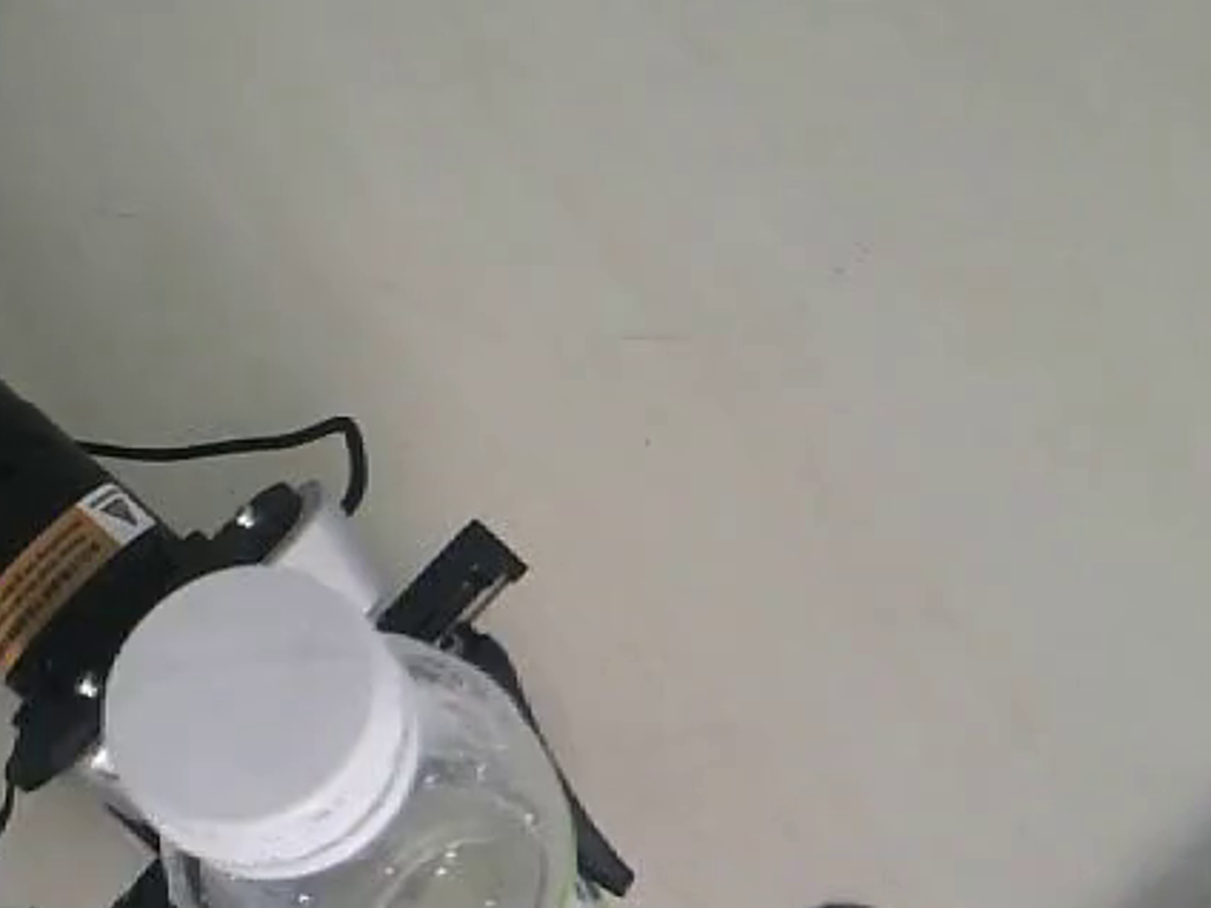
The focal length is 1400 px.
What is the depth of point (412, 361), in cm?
48.6
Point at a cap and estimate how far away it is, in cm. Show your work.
Position in the image: (261, 709)
Edges: (150, 611), (370, 831)
Size in the image = sqrt((370 - 150)**2 + (831 - 611)**2) = 311 px
Real size ~ 4.2 cm
Distance from the camera = focal length * real size / size in the image = 1400 * 4.2 / 311 = 18.9 cm
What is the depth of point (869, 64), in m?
0.500
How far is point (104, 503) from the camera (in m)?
0.344
